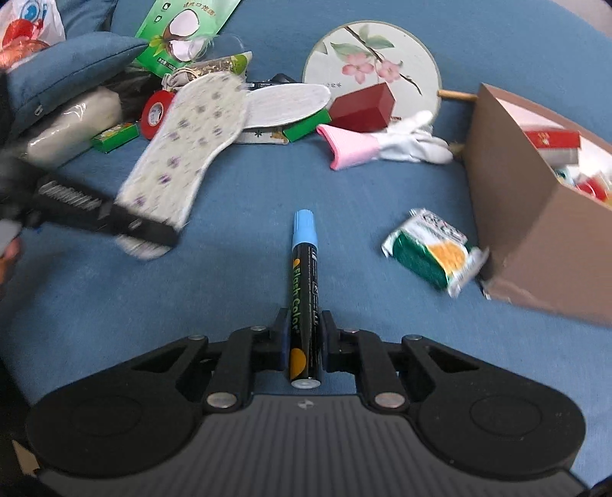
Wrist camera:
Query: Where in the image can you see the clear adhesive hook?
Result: This image doesn't seem to have a clear adhesive hook in it.
Query: What's the depth to the blue cap? A rough figure will do. Answer in a sentence.
Result: The blue cap appears at a camera distance of 210 mm.
Query: Say how much deeper pixel 321,264 sits than the brown cardboard box at 536,214. A rough figure will do. Answer in a sentence.
Result: Pixel 321,264 is more remote from the camera than the brown cardboard box at 536,214 by 75 mm.
Query: Point to the round flower fan.
Result: 373,65
Query: Give the depth of the green-and-orange packet relative to the camera. A rough figure will do. Answer in a sentence.
Result: The camera is separated from the green-and-orange packet by 201 mm.
